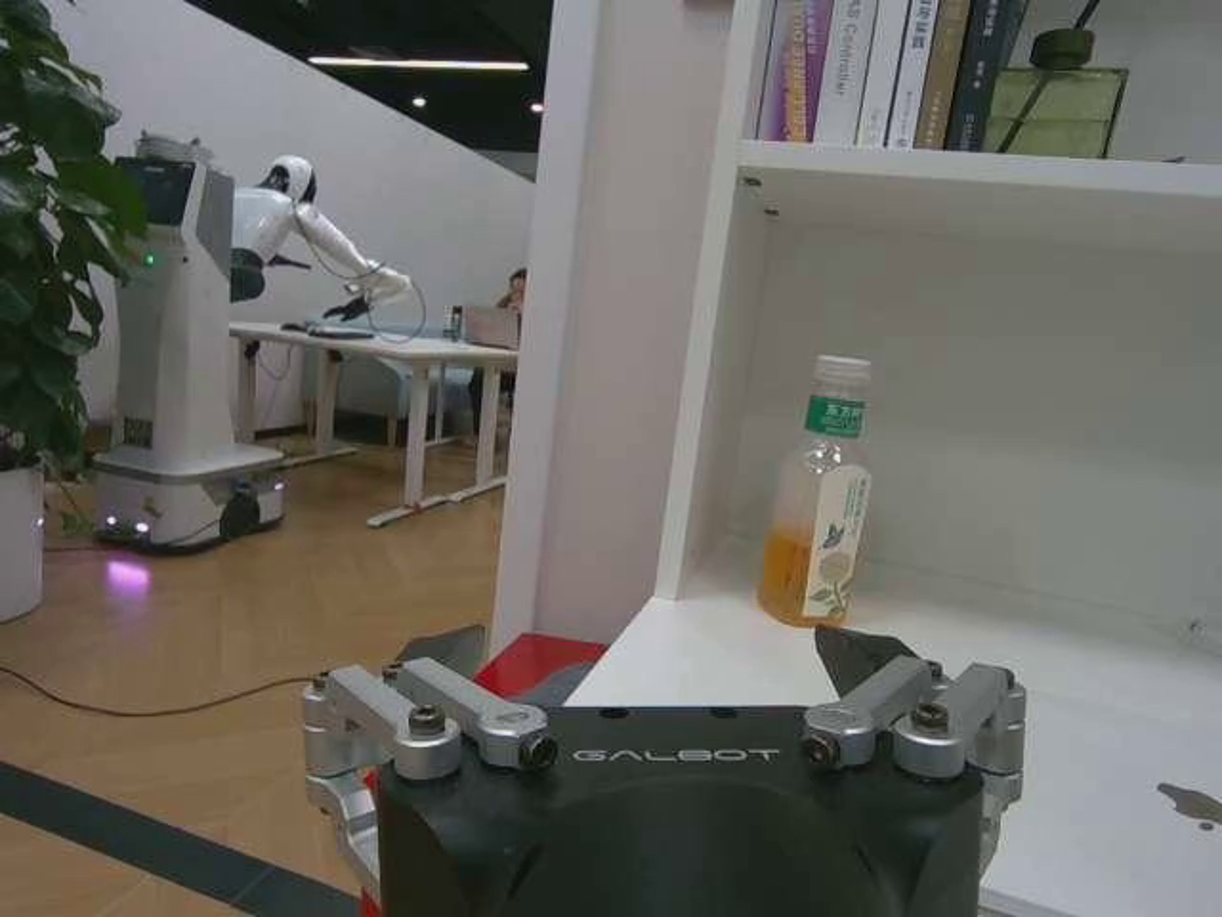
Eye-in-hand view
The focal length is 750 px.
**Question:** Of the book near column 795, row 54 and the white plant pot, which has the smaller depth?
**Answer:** the book

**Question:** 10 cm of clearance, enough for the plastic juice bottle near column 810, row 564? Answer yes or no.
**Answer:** yes

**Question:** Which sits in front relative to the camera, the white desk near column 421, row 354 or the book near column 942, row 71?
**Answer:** the book

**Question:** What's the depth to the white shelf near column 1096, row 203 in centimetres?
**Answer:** 50.1 cm

